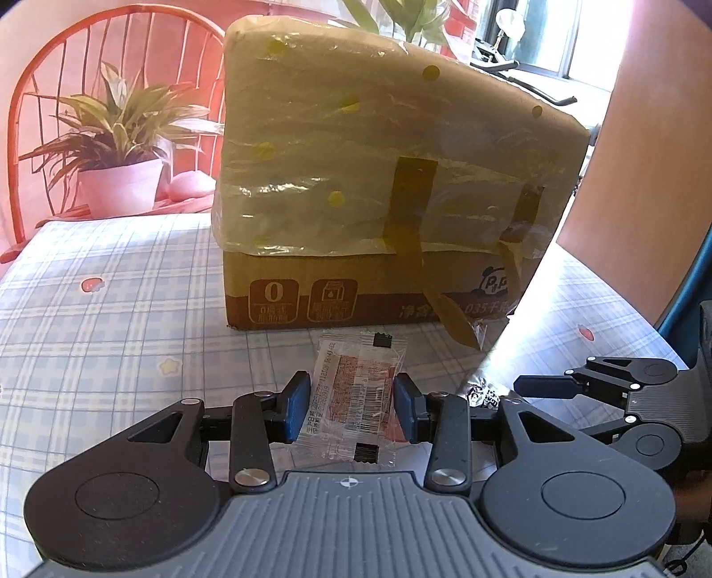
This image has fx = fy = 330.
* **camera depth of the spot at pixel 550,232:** 0.267 m
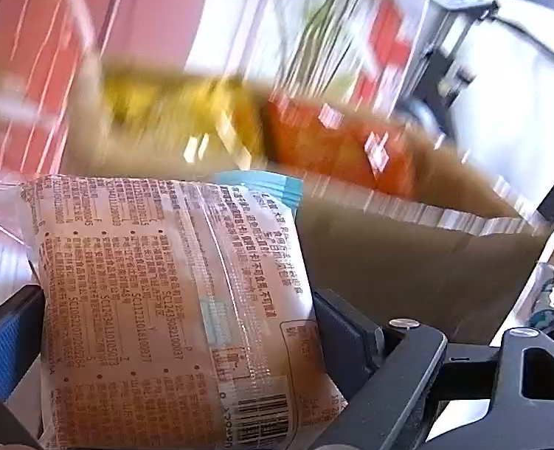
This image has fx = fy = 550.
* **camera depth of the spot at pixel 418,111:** 1.517 m
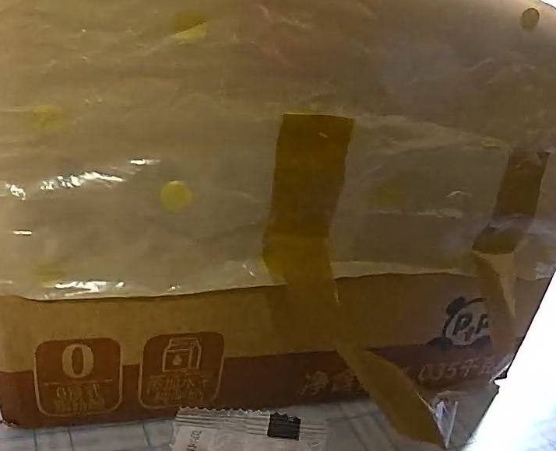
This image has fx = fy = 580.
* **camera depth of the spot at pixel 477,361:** 0.311 m
